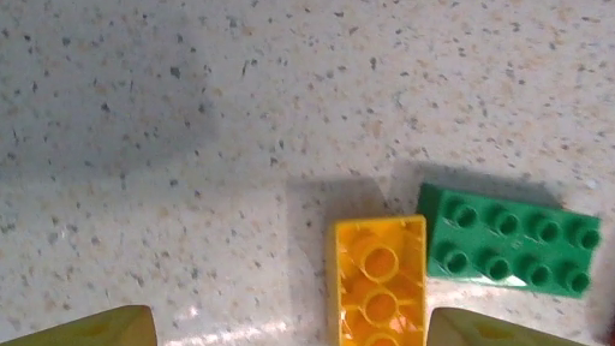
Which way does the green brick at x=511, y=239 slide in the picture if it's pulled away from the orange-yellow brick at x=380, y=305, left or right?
Right.

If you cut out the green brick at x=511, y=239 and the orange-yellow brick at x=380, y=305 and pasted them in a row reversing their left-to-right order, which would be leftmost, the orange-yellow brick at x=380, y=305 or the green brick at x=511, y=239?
The green brick.

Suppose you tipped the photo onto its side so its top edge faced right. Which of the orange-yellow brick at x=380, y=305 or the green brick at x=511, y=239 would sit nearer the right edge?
The green brick.

